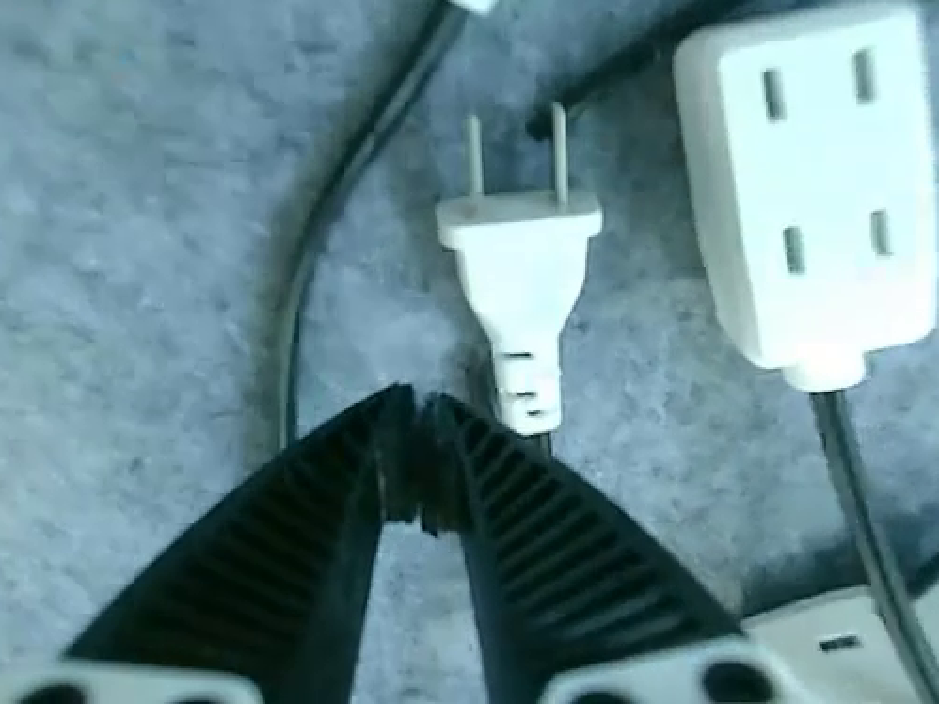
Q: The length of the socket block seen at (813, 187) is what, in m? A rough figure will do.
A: 0.06 metres
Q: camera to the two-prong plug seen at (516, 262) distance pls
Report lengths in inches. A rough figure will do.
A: 5 inches
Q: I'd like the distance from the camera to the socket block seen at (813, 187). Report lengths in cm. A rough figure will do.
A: 11 centimetres
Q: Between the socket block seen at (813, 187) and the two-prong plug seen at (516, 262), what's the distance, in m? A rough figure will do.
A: 0.04 metres
